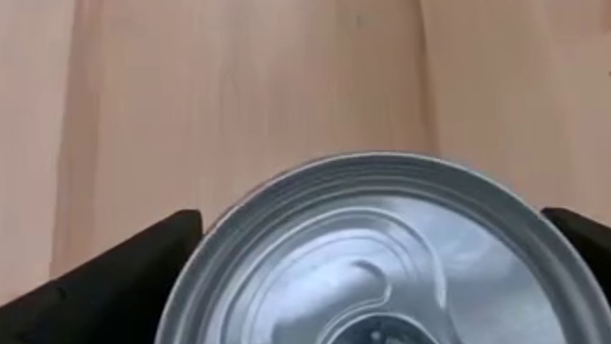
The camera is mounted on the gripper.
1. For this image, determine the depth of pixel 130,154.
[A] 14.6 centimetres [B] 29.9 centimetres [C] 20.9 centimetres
C
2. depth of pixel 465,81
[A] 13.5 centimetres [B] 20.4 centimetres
B
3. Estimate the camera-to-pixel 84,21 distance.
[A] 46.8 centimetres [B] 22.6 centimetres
B
